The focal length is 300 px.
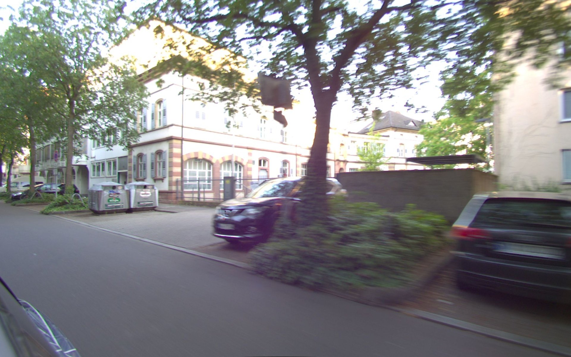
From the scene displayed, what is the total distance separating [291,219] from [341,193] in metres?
1.95

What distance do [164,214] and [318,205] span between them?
40.6 ft

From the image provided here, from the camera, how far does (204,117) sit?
22156 millimetres

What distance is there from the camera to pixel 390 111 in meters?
9.11

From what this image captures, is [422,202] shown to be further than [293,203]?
Yes

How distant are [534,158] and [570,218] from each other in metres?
14.2

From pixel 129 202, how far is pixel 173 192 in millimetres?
4455

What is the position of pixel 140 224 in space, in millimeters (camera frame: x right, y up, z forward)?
(-5460, -1765, 11499)

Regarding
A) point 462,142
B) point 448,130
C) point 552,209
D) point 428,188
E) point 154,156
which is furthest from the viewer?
point 448,130

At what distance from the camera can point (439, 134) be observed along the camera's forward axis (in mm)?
32379

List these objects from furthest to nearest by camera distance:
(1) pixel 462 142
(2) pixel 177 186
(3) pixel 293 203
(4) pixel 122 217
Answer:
(1) pixel 462 142
(2) pixel 177 186
(4) pixel 122 217
(3) pixel 293 203

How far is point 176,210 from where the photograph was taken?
16624 mm

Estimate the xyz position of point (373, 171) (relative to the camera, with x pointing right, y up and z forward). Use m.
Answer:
(3.43, 0.23, 10.98)

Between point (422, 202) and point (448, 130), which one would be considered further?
point (448, 130)

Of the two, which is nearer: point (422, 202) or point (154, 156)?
point (422, 202)

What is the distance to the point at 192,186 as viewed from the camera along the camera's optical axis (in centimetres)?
2191

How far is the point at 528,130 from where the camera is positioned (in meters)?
14.5

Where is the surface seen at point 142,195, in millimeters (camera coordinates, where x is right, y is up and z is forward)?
(-7447, -941, 15960)

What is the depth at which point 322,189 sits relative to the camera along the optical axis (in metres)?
5.44

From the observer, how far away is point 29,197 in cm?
2259

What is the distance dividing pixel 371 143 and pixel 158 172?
2953cm

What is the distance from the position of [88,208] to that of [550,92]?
23210mm

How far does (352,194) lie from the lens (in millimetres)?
4858
